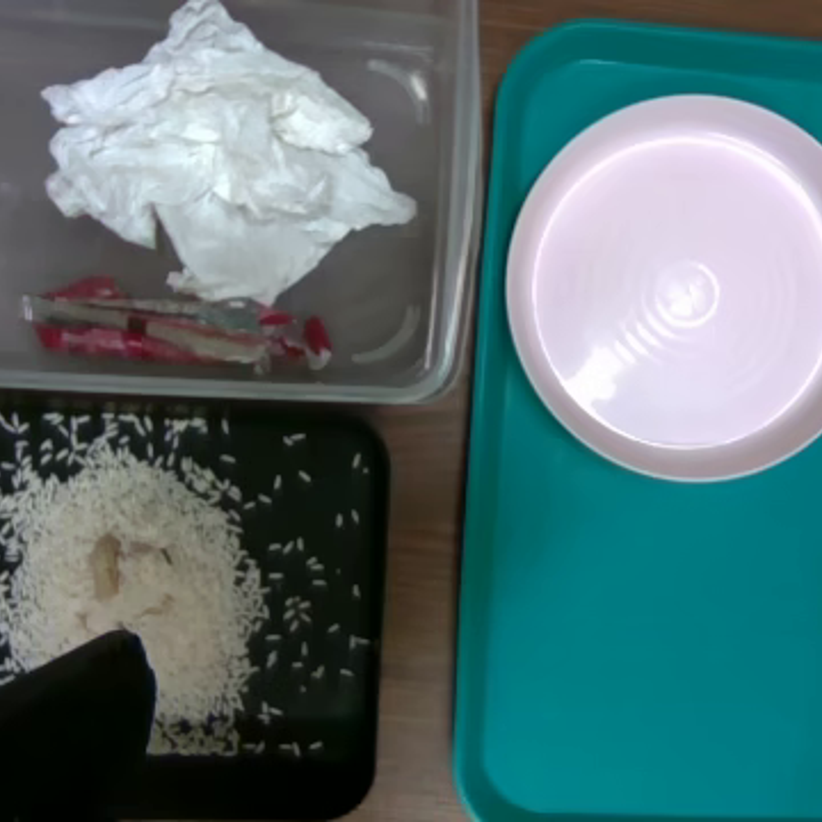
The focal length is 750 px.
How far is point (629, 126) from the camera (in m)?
0.360
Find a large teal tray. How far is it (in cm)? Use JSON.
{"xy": [681, 608], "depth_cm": 38.2}
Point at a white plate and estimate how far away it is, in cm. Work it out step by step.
Pixel: (697, 254)
Endpoints: (695, 97), (695, 480)
Apparent size = 480 − 97 = 383 px
Real size ≈ 18.8 cm
Distance = focal length × real size ÷ apparent size = 750 × 18.8 ÷ 383 = 36.8 cm
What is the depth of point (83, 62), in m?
0.350
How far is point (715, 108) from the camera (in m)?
0.359
